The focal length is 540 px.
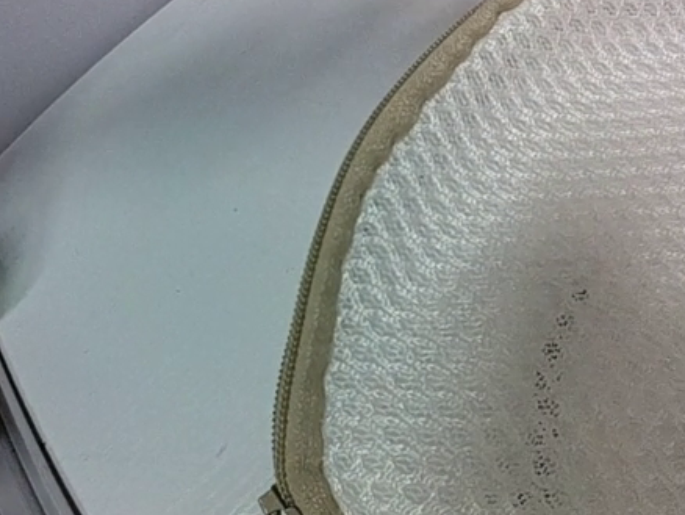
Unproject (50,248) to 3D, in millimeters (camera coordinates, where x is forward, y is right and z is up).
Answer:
(337, -203, 7)

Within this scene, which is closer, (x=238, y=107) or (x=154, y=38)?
(x=238, y=107)

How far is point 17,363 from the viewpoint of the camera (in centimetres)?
29.2

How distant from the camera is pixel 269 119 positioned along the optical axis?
1.097ft

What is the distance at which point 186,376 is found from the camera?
0.838 ft

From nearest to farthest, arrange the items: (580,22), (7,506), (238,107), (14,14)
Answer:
(580,22)
(7,506)
(238,107)
(14,14)

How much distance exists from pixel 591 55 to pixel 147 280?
0.258 meters

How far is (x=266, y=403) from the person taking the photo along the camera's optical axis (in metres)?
0.238

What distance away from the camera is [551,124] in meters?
0.108

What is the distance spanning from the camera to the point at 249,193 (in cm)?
30.7

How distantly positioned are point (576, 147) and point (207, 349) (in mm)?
205

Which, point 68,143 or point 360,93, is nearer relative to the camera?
point 360,93

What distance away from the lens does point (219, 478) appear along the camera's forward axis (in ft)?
0.735

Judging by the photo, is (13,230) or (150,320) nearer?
(150,320)

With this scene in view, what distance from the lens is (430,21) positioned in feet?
1.124

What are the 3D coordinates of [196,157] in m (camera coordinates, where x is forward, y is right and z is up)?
(0.337, -0.094, 0.066)

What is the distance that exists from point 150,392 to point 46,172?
23.7 centimetres

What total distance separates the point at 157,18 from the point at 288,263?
338 millimetres

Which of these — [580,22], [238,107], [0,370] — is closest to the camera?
[580,22]

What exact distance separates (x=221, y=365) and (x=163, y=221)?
10.9cm

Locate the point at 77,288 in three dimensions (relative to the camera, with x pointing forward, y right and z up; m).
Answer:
(0.308, -0.166, -0.019)

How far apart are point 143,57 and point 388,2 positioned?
8.64 inches

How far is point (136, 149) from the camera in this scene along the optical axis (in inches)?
14.23
